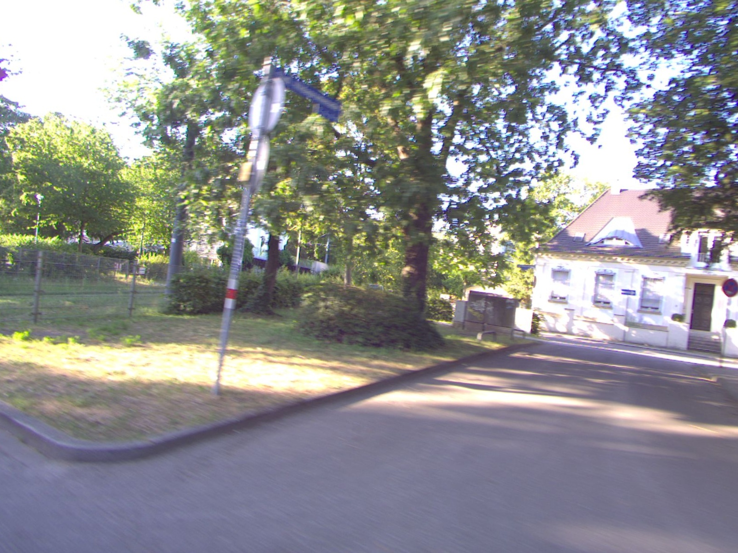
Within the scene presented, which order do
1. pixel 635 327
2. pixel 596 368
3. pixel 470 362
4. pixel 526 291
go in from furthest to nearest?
pixel 526 291
pixel 635 327
pixel 596 368
pixel 470 362

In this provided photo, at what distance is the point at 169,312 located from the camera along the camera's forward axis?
12831 mm

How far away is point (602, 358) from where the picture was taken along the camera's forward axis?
1393 centimetres

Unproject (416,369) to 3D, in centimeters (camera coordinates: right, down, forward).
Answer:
(81, 151, 758)

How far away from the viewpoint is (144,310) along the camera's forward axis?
40.6 ft

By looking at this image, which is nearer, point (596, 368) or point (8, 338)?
point (8, 338)

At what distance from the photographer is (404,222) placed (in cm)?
831

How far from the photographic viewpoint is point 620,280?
28396 mm

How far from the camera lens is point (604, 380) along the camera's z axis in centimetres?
918

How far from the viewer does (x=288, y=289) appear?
64.1ft

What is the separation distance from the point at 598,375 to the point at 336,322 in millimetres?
5902

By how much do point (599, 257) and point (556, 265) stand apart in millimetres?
2805

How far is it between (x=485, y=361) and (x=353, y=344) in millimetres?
3085

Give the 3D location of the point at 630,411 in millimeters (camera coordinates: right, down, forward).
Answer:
(4003, 1986, 6694)

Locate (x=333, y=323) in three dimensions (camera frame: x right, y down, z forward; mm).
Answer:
(-759, 992, 9940)

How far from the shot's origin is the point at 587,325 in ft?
87.0

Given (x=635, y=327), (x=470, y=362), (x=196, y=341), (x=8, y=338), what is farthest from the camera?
(x=635, y=327)

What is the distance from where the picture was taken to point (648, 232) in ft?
97.9

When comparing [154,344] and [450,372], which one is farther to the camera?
[450,372]

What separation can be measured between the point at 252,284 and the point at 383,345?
8.55 m

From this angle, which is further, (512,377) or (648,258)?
(648,258)

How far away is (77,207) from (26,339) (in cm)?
2204

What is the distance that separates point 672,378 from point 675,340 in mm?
16295
